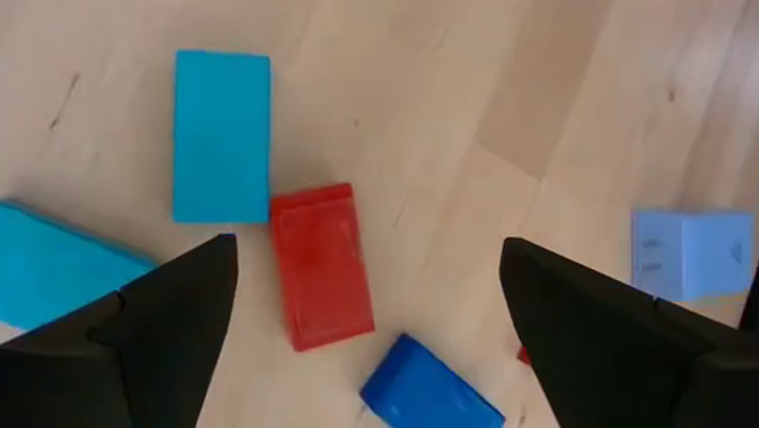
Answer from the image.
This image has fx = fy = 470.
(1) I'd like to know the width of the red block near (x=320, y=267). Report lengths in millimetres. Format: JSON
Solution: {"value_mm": 35}
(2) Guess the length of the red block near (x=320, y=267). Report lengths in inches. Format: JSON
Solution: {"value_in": 2.5}
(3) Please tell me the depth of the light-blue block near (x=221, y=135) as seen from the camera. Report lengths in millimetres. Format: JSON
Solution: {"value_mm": 172}
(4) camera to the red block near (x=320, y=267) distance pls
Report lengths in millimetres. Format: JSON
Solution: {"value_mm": 186}
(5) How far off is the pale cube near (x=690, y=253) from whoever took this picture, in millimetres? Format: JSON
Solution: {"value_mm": 239}
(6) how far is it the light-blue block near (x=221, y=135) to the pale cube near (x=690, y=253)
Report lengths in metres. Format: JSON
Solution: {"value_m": 0.245}
